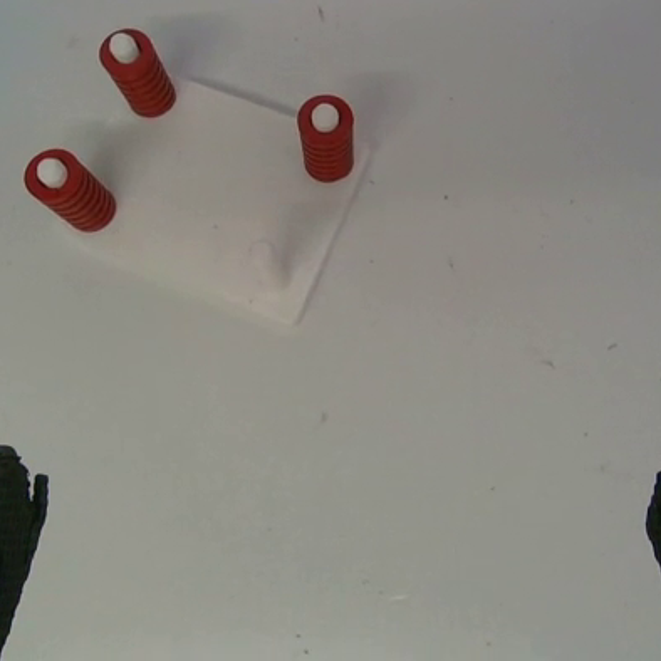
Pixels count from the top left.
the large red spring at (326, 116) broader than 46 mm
no
